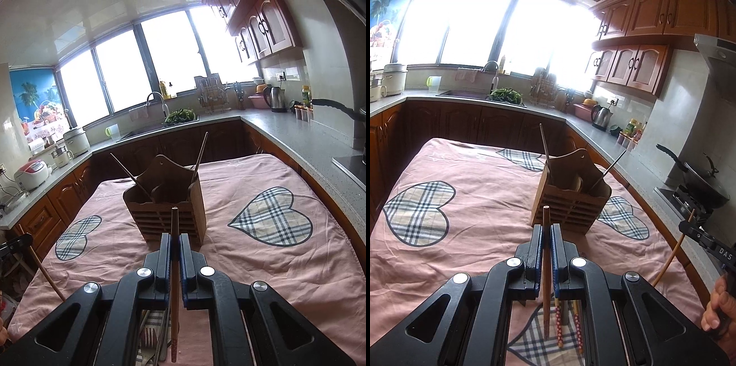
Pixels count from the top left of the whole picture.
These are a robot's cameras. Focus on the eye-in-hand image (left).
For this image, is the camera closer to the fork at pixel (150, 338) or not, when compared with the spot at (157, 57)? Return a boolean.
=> True
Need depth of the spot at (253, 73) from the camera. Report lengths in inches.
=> 65.2 inches.
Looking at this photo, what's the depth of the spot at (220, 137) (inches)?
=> 54.9 inches.
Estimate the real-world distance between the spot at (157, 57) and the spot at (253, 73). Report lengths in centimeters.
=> 116.8 centimeters.
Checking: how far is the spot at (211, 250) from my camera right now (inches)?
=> 13.1 inches.
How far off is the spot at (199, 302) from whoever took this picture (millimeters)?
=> 61 millimeters.
